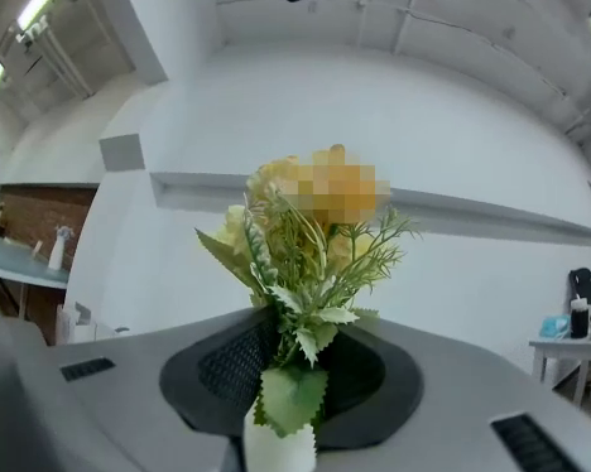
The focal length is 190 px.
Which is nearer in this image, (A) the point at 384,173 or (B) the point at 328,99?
(A) the point at 384,173

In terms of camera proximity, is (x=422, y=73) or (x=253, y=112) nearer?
(x=253, y=112)

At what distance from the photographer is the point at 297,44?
1238mm

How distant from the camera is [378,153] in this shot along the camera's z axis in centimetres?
88.1

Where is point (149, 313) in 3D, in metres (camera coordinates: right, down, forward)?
(-0.732, 0.412, 0.815)

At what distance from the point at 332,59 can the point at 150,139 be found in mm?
1479

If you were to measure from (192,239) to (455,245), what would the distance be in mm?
1379

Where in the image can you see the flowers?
(306,230)

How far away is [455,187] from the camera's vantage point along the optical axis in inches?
32.39

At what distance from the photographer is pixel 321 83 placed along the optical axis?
1051 millimetres

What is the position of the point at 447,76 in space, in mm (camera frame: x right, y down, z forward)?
(1498, -1500, 1157)

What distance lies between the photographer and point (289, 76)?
3.549 ft

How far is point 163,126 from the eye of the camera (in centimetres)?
91.2

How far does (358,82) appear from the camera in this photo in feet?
3.48

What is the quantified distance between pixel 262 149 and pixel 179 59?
3.460ft

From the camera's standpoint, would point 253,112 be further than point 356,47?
No

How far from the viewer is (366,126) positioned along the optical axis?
3.067ft

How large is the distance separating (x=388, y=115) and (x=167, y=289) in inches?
62.54
